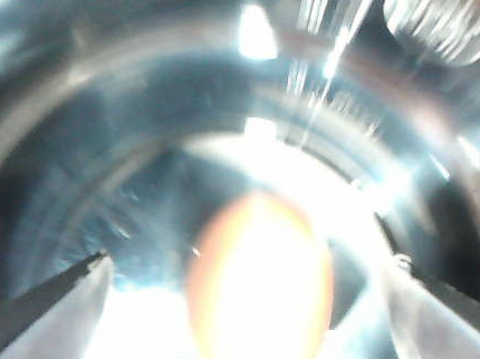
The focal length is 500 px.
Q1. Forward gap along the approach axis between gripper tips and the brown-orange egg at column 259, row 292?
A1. 0.039 m

